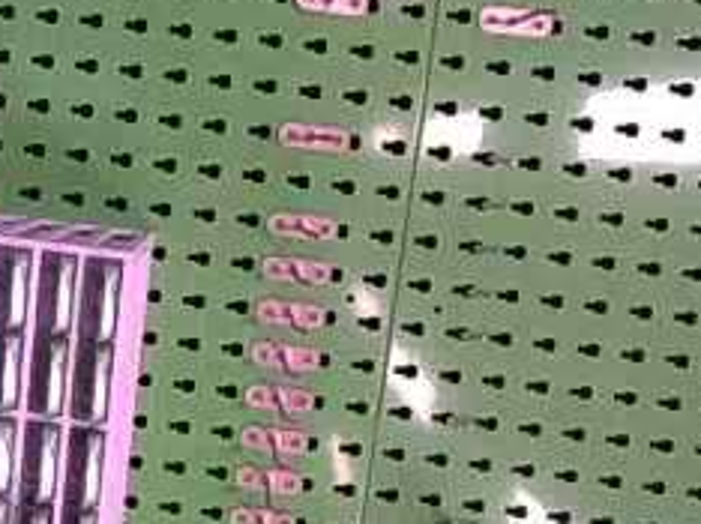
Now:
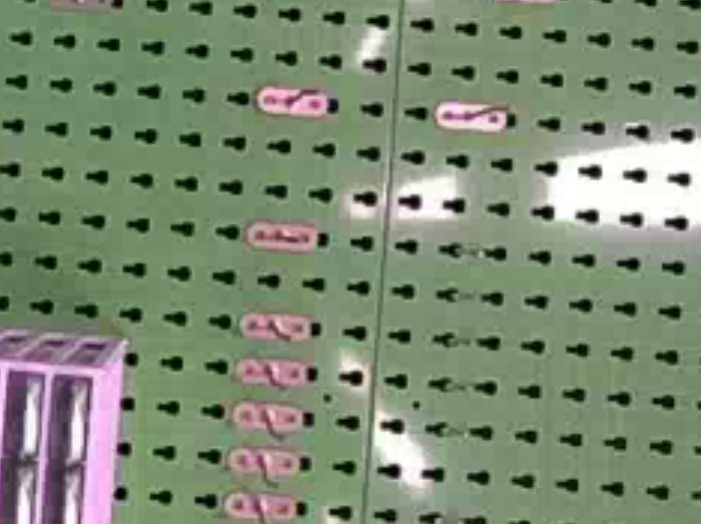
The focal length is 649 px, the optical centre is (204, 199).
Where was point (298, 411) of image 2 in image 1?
[320, 310]
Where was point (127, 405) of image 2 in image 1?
[153, 297]
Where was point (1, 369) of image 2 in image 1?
[35, 249]
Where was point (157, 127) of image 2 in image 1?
[192, 21]
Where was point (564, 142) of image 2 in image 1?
[611, 52]
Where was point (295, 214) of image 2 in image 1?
[328, 115]
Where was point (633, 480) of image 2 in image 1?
[646, 391]
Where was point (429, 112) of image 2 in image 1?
[472, 15]
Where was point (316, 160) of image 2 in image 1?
[352, 61]
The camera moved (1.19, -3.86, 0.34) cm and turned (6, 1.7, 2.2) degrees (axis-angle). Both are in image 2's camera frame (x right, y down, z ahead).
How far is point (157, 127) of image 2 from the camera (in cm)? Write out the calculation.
Same point in image 1: (192, 21)
Lens distortion: small
With the camera's turn undone = (192, 21) rotated by (-6, -1.7, -2.2) degrees = (168, 93)
Parallax in y = 93 - 127 = -34 px
Pixels from centre = 93 - 199 = -106 px
Depth = (focal length * move down - pixels from centre * move ahead) / parallax = (649 * (-3.86) - (-106) * 0.34) / (-34) = (-2505.14 - (-36.04)) / (-34) = -2469.1 / (-34) = 72.6 cm
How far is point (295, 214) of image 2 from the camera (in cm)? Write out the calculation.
Same point in image 1: (328, 115)
Lens distortion: small
With the camera's turn undone = (328, 115) rotated by (-6, -1.7, -2.2) degrees = (305, 179)
Parallax in y = 179 - 214 = -35 px
Pixels from centre = 179 - 199 = -20 px
Depth = (focal length * move down - pixels from centre * move ahead) / parallax = (649 * (-3.86) - (-20) * 0.34) / (-35) = (-2505.14 - (-6.8)) / (-35) = -2498.34 / (-35) = 71.4 cm
